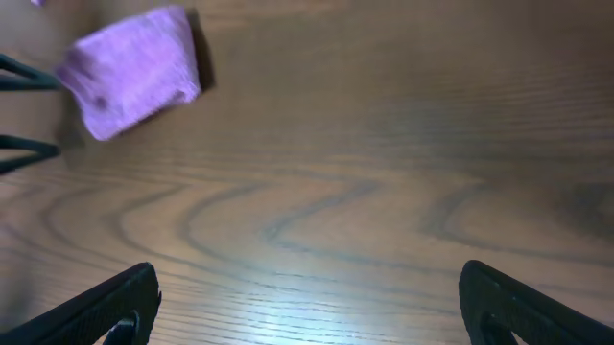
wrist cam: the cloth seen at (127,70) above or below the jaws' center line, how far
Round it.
up 3 cm
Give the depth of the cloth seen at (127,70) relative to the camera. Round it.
about 34 cm
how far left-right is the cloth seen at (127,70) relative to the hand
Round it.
left 20 cm
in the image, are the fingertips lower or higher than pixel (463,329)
higher
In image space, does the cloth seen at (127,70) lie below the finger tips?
no
